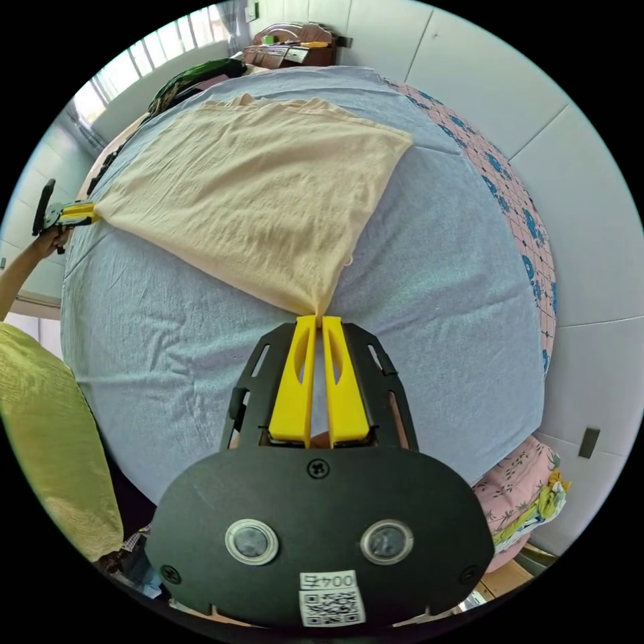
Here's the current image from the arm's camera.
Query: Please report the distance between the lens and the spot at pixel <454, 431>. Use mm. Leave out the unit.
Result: 166
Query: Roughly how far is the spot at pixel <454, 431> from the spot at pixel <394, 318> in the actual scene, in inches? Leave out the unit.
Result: 6.1
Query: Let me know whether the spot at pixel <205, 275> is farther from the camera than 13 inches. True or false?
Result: false
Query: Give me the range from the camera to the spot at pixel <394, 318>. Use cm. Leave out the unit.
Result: 16.9
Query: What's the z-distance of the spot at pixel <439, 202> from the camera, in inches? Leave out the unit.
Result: 7.2
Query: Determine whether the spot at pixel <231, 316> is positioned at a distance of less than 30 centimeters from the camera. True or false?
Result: true
